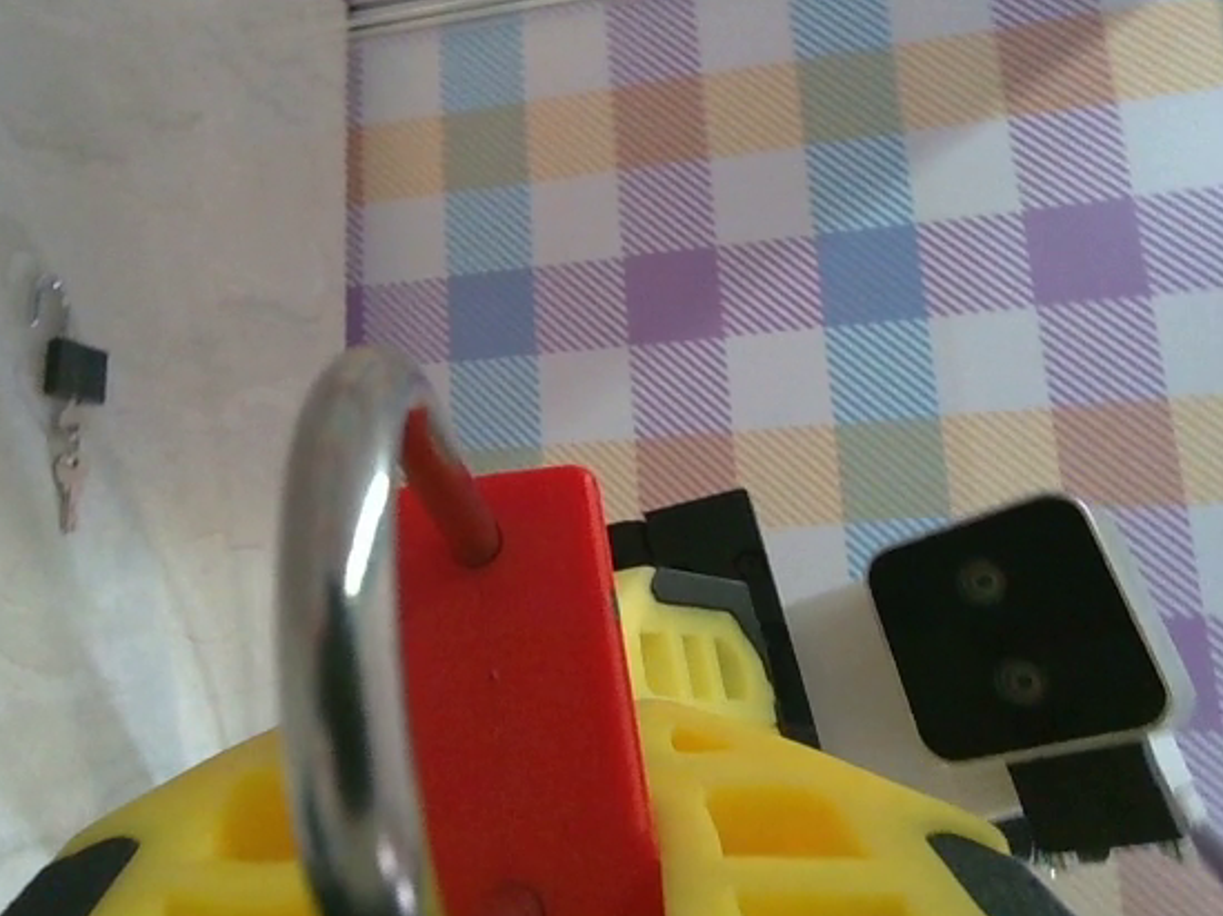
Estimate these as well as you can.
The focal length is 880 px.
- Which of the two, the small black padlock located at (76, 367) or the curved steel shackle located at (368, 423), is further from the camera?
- The small black padlock.
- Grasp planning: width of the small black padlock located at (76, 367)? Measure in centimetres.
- 3.1 cm.
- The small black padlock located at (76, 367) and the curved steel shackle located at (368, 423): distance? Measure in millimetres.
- 440 mm.
